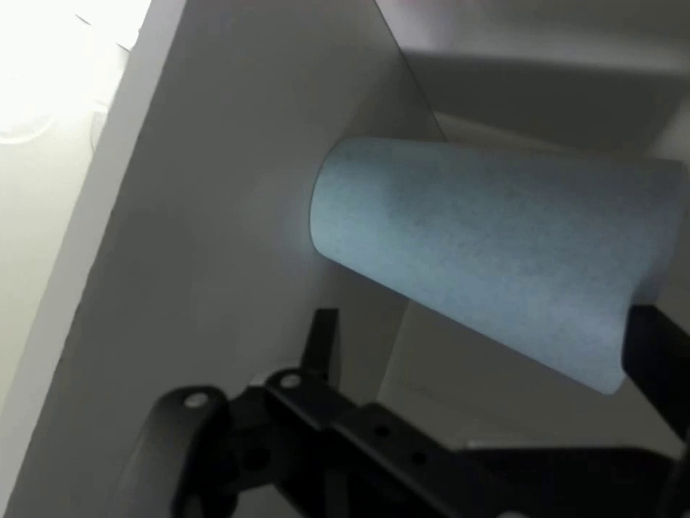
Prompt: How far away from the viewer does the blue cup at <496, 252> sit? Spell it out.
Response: Eighteen centimetres

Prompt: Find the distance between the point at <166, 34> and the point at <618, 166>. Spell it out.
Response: Fourteen centimetres

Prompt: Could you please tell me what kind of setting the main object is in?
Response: Inside a pale, box-like compartment

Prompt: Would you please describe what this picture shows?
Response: A light blue, tapered object resembling a cup lies on its side in a pale, box-like space, with black gripper parts in the foreground.

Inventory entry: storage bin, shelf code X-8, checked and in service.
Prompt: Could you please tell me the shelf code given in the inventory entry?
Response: X-8

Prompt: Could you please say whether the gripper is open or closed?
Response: It is open

